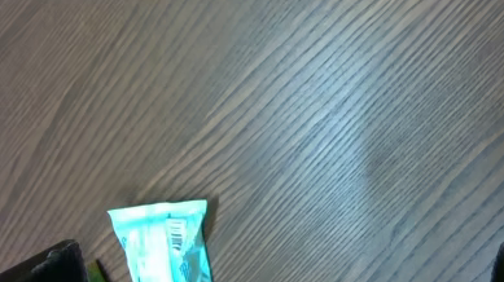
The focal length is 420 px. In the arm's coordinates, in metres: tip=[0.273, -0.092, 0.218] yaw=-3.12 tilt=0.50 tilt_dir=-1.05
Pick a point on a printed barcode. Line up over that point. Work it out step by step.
Printed barcode: at (176, 223)
Where the gripper would land: (364, 159)
Error right in the image ≈ -0.143 m
Error up in the image ≈ -0.053 m
Image right, in the arm's axes = (cos(yaw), sin(yaw)) = (cos(-3.12), sin(-3.12)) = (-1.000, -0.022)
Image up, in the arm's axes = (-sin(yaw), cos(yaw)) = (0.022, -1.000)
Move = error right * image right + error up * image up = -0.143 * (-1.000, -0.022) + (-0.053) * (0.022, -1.000) = (0.142, 0.056) m
Target = tip + move = (0.273, -0.092) + (0.142, 0.056) = (0.415, -0.036) m
Distance to move = sqrt(0.142^2 + 0.056^2) = 0.153 m
Already lined up (within 0.02 m)? 0.153 >= 0.02, so no
